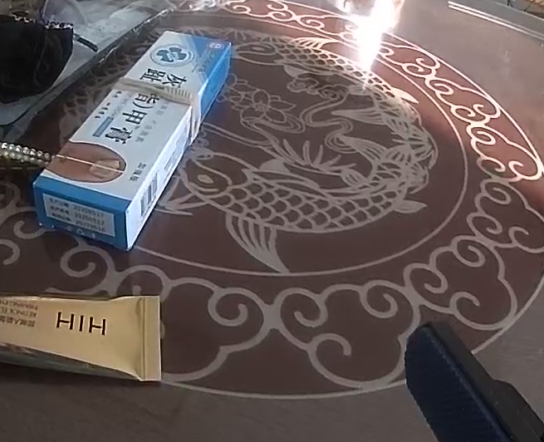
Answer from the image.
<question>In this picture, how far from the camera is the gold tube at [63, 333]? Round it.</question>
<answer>~15 cm</answer>
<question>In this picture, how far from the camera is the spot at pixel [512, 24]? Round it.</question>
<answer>~46 cm</answer>
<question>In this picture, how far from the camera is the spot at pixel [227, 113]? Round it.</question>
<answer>~27 cm</answer>
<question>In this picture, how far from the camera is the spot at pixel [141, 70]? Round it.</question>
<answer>~24 cm</answer>
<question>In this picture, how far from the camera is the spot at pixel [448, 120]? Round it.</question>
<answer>~30 cm</answer>
